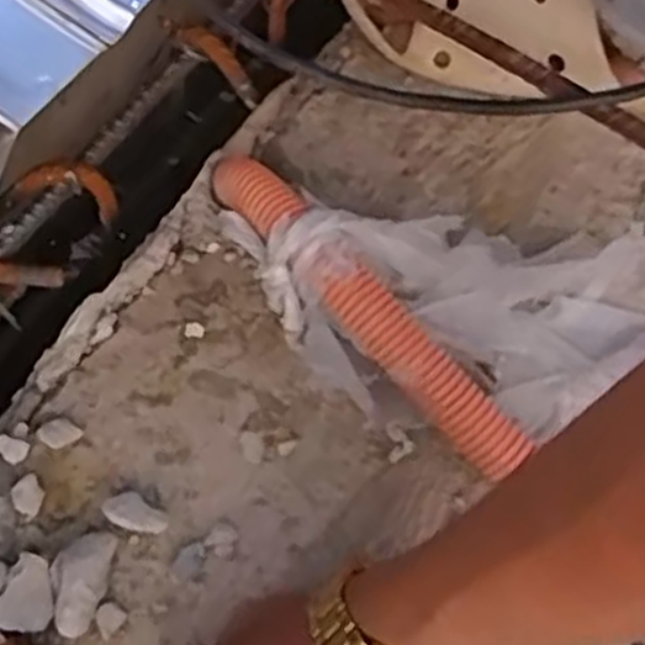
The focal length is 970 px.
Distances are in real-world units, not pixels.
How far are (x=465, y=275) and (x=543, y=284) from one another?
3.3 centimetres

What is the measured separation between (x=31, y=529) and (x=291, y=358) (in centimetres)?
13.7

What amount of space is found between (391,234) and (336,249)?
0.038m

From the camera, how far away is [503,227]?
48.0 cm

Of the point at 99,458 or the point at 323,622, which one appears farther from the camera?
the point at 99,458

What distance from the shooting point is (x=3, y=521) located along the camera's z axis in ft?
1.333

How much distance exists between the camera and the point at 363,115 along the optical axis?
1.623 feet

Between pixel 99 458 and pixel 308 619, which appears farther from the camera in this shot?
pixel 99 458

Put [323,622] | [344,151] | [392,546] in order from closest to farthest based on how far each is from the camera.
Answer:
[323,622], [392,546], [344,151]

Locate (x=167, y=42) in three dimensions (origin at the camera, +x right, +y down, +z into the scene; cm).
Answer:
(-7.9, -14.2, 47.9)

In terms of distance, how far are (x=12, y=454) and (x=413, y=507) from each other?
17.5 centimetres

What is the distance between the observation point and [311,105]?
0.493 m

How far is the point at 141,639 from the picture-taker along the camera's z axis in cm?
40.3

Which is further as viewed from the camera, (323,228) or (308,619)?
(323,228)

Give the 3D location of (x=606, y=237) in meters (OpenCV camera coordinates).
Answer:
(0.130, -0.041, 0.479)

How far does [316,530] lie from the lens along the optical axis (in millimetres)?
424

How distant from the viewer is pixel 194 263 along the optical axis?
457 mm

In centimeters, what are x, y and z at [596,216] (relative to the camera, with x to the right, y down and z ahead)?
(12.9, -5.2, 48.9)

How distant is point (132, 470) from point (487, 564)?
0.181 meters

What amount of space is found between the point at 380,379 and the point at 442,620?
0.144 metres

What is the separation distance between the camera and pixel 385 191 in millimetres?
478

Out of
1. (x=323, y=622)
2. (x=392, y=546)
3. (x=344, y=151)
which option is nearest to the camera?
(x=323, y=622)

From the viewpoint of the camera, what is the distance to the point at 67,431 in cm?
42.4
